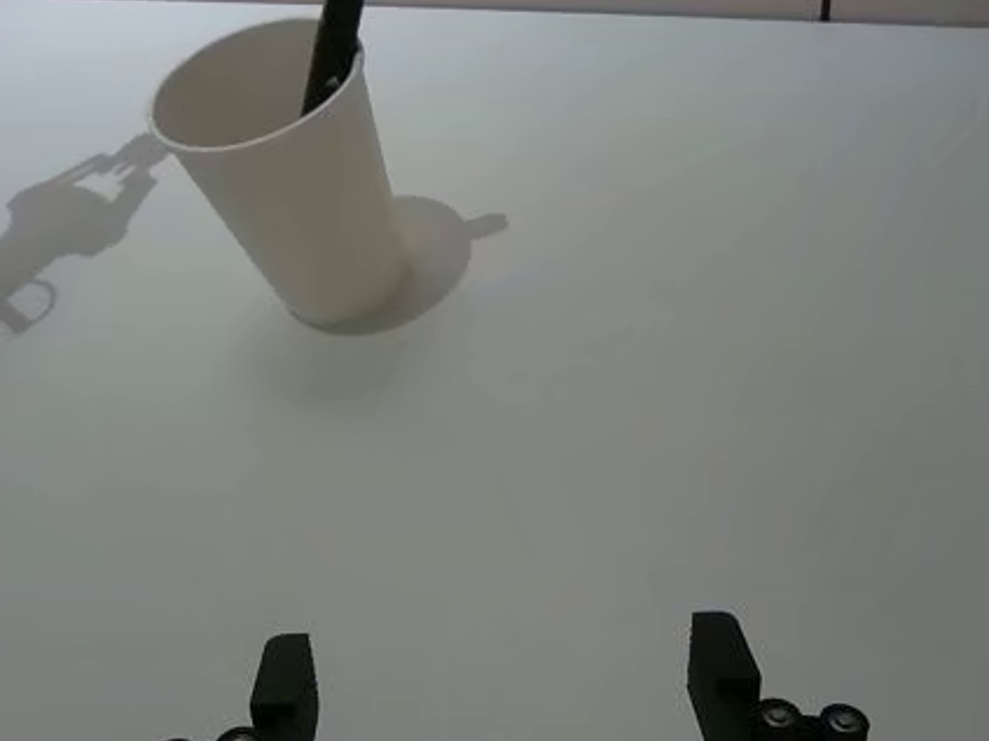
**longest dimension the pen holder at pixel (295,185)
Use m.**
0.130 m.

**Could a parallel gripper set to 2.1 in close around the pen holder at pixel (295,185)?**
No.

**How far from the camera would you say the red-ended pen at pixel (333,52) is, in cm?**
35.7 cm.

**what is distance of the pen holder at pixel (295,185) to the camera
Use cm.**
35.4 cm.

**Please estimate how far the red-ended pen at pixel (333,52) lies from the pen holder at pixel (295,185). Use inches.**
2.1 in.

